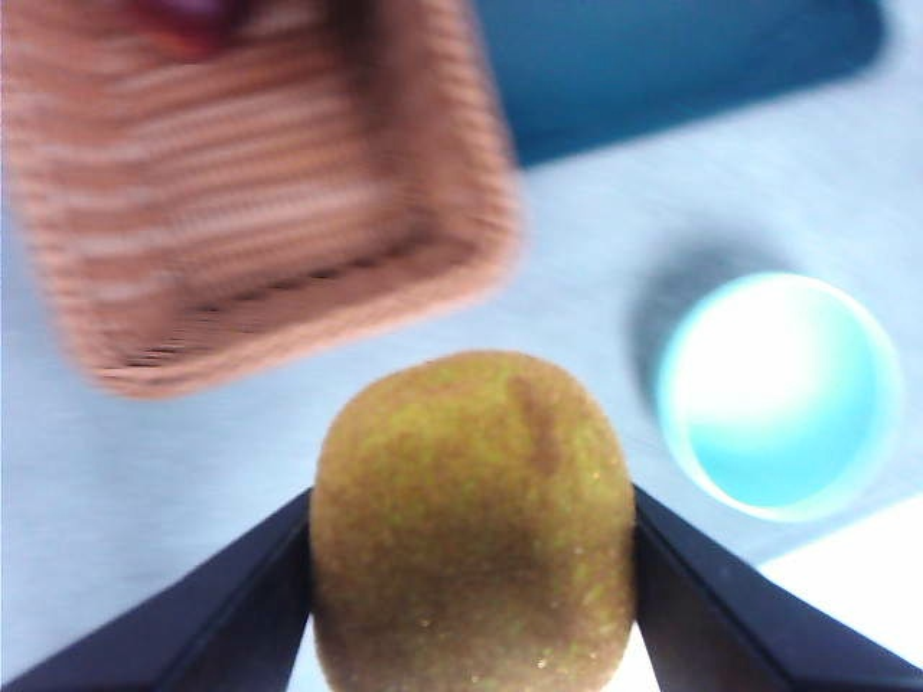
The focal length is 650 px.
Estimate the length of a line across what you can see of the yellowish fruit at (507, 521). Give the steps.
Real size ~ 4.9 cm
Opposite edges: (310, 521), (633, 521)
Apparent size = 633 - 310 = 323 px
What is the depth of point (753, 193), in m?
0.385
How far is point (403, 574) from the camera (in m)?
0.089
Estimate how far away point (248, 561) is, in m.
0.093
